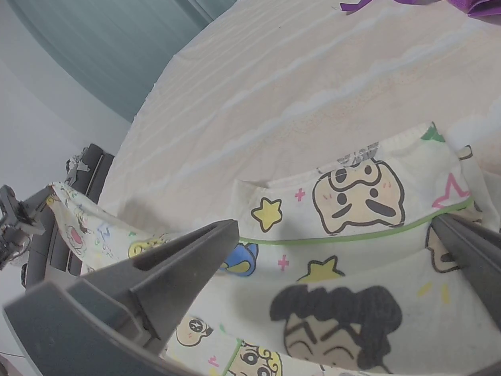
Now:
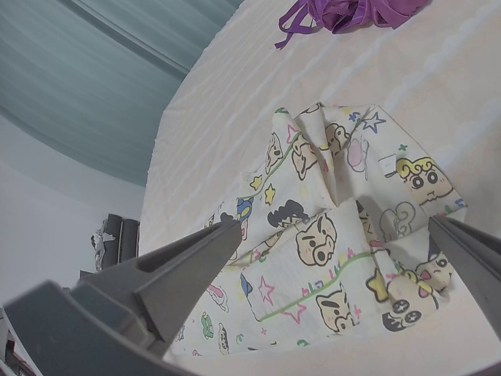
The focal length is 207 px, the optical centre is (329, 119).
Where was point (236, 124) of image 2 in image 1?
[241, 110]
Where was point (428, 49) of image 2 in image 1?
out of view
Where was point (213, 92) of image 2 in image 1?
[227, 49]
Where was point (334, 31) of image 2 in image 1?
[473, 12]
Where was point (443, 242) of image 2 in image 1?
on the gripper
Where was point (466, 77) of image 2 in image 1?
out of view
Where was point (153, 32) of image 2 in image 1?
out of view
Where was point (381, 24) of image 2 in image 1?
out of view
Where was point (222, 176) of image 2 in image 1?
[193, 190]
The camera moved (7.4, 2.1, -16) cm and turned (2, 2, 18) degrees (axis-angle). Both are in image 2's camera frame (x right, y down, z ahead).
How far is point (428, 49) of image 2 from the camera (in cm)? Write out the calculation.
Same point in image 1: out of view, so can't triangulate
Estimated depth: about 20.1 cm
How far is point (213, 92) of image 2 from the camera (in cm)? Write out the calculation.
Same point in image 1: (227, 49)
Lens distortion: too large to triangulate
Estimated depth: about 58.9 cm
